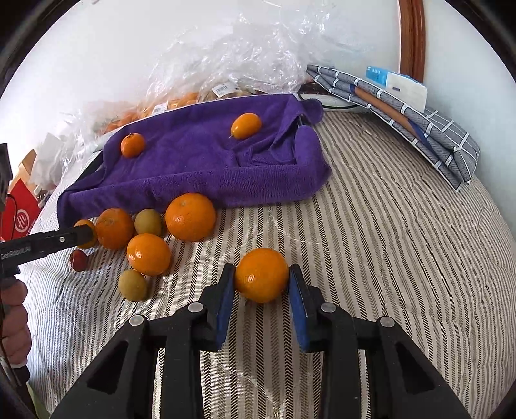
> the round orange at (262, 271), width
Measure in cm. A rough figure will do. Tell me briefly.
Best guess: 3 cm.
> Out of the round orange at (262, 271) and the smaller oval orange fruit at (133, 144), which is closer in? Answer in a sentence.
The round orange is in front.
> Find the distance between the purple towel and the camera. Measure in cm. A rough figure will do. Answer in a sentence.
It's roughly 23 cm from the lens.
